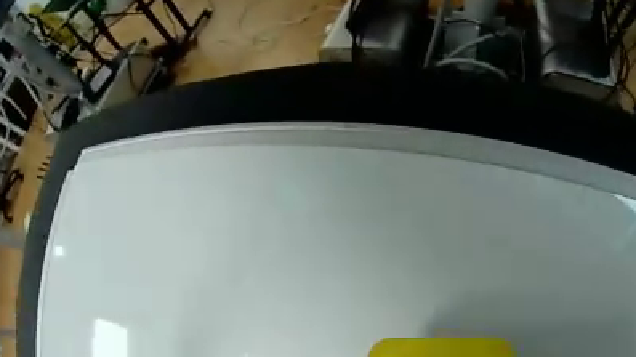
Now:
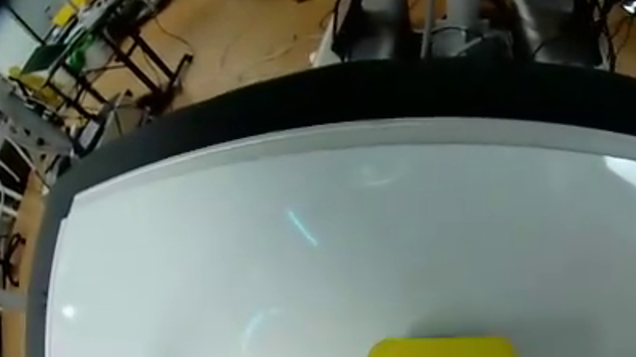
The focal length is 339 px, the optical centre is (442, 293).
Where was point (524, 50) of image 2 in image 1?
[535, 51]
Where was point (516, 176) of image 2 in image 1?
[452, 187]
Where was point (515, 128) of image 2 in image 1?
[461, 142]
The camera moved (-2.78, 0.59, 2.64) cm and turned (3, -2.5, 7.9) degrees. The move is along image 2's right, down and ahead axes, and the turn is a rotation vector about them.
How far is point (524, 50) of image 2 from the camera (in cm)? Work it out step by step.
In image 1: (535, 51)
Lens distortion: too large to triangulate
Estimated depth: about 73.4 cm
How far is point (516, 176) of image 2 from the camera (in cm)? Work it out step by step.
In image 1: (452, 187)
Lens distortion: too large to triangulate
Estimated depth: about 14.3 cm
